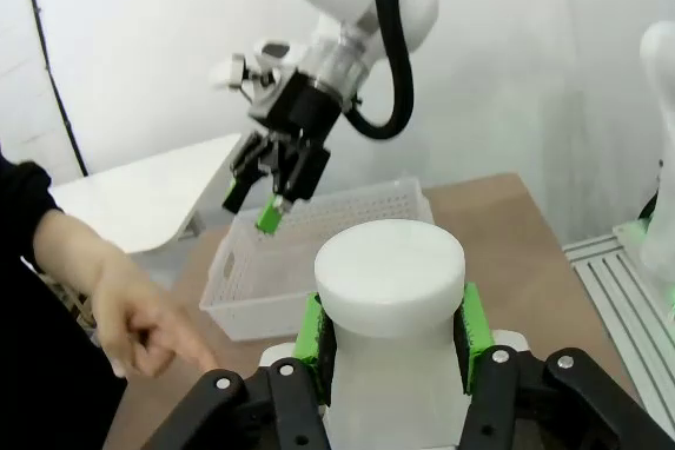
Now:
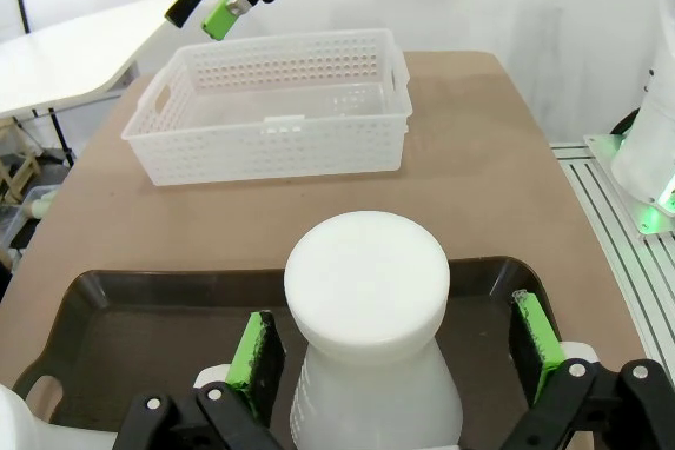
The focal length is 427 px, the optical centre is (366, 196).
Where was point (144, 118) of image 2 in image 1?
[216, 286]
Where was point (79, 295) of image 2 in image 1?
hidden
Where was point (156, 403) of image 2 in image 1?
on the gripper
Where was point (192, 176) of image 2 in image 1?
[265, 331]
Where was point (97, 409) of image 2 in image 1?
out of view
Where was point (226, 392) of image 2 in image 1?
on the gripper
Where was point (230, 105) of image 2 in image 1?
[289, 257]
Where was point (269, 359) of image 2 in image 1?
on the gripper
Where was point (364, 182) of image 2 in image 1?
hidden
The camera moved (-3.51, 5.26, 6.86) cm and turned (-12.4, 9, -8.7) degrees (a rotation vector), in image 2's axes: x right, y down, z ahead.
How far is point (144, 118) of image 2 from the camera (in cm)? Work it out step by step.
In image 1: (216, 286)
Lens distortion: too large to triangulate
Depth by eye ≈ 41.9 cm
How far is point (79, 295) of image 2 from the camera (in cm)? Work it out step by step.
In image 1: hidden, so can't triangulate
Depth by eye ≈ 30.9 cm
